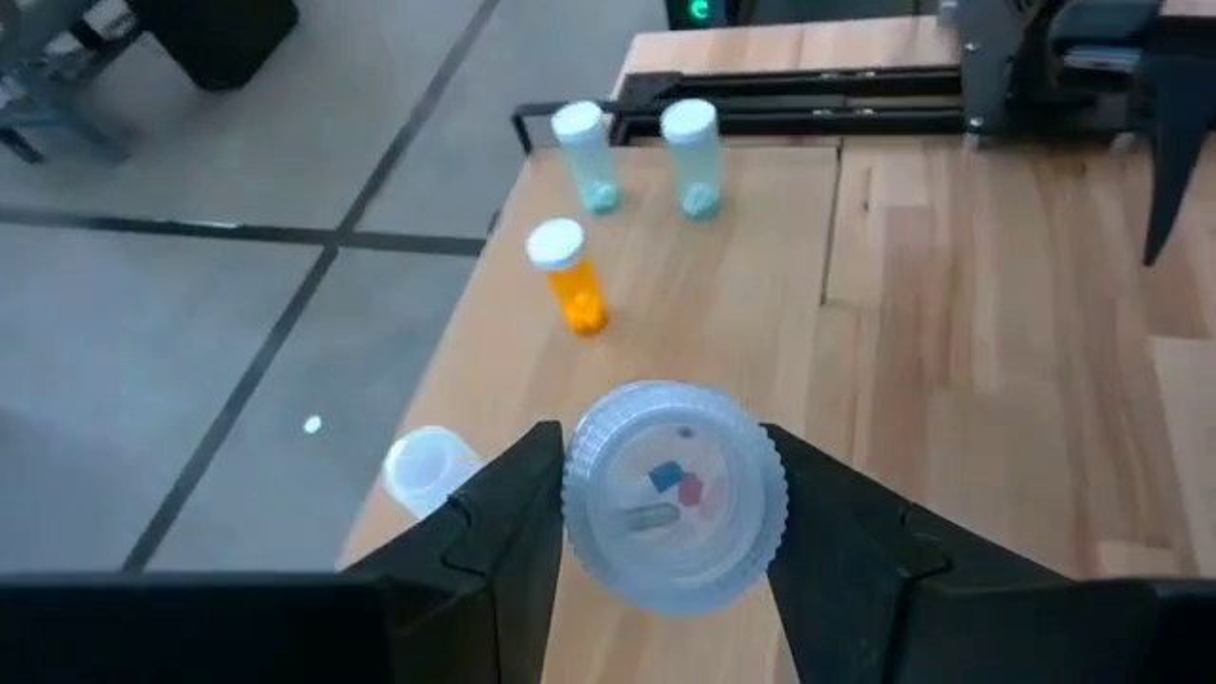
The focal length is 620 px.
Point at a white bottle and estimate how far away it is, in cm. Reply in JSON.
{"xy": [432, 468], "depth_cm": 23.1}
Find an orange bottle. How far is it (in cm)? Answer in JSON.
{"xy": [567, 274], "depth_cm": 28.6}
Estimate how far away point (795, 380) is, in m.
0.283
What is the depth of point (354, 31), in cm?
292.7
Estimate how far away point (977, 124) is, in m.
0.506
